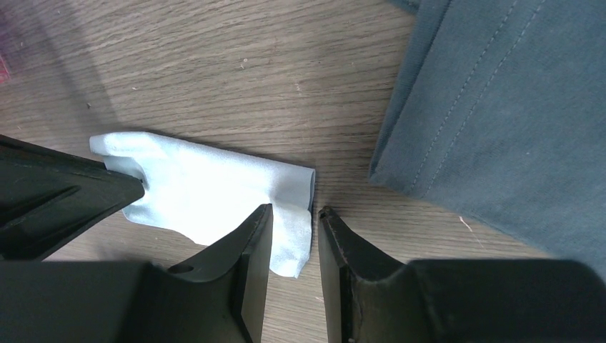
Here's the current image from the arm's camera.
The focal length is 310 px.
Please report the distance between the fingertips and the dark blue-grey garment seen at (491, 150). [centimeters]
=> 8.6 centimeters
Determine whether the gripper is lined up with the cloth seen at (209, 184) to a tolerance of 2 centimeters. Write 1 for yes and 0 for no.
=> 0
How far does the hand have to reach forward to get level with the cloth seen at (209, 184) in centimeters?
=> 2.4 centimeters
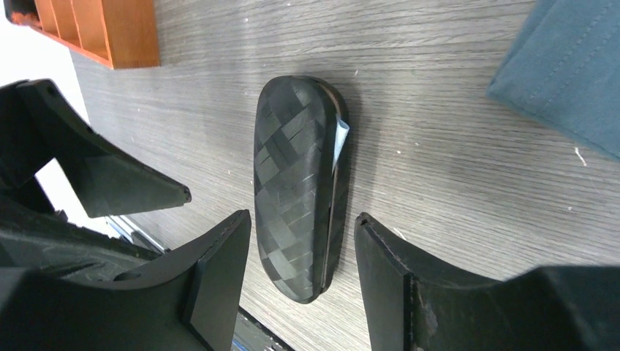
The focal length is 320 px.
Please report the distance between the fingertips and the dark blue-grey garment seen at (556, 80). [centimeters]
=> 11.5 centimeters
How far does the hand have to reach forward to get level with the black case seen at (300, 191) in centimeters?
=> 3.1 centimeters
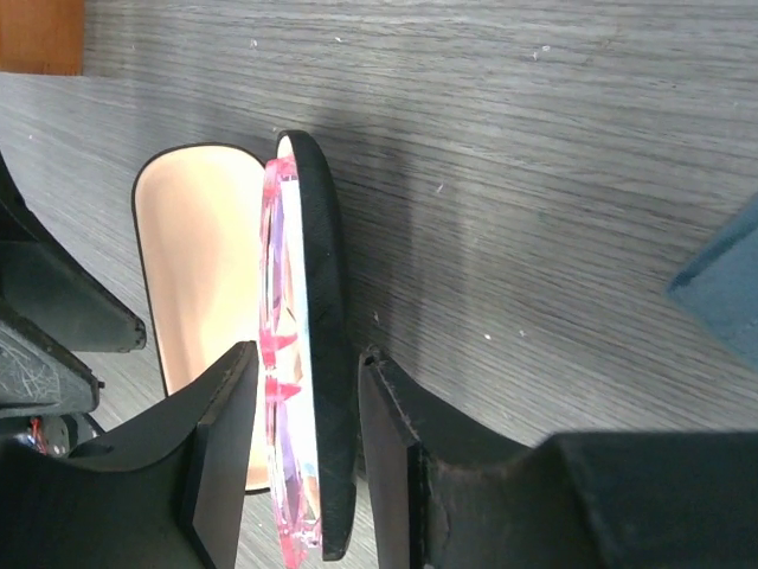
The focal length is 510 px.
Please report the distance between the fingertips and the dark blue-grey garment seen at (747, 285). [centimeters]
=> 10.8 centimeters
